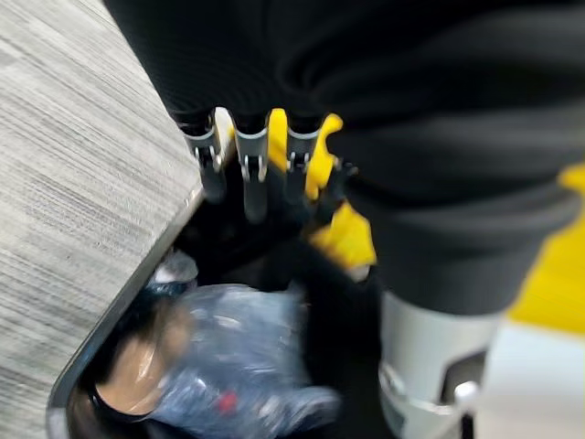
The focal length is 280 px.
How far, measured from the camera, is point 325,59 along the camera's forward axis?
45 mm

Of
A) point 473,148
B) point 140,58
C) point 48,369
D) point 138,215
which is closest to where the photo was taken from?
point 473,148

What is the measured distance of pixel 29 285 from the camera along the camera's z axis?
40.7 centimetres

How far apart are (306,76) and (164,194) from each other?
55.2 cm

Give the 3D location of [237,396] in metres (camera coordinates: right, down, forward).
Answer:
(-0.068, 0.176, 0.316)

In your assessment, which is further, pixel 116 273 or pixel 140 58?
pixel 116 273

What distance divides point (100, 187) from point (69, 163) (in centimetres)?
5.7

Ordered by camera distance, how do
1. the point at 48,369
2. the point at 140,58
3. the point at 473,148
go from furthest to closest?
the point at 48,369
the point at 140,58
the point at 473,148

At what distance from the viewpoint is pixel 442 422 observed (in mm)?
86

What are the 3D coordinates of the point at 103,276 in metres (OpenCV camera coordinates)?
(-0.309, 0.064, 0.456)

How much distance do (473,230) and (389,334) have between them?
0.039 metres

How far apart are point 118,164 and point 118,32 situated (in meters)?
0.288

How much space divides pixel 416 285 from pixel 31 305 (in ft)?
1.757

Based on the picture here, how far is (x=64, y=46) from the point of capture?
51.0 centimetres

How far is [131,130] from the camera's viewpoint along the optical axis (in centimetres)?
53.5

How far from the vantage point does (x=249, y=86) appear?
0.068 metres

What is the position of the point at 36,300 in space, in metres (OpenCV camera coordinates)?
(-0.373, 0.092, 0.407)

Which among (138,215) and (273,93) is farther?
(138,215)

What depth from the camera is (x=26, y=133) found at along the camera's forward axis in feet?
1.474

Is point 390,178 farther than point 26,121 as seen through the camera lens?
No

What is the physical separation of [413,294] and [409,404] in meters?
0.044

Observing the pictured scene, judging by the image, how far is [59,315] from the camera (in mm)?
417

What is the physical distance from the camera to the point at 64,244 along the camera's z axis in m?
0.440
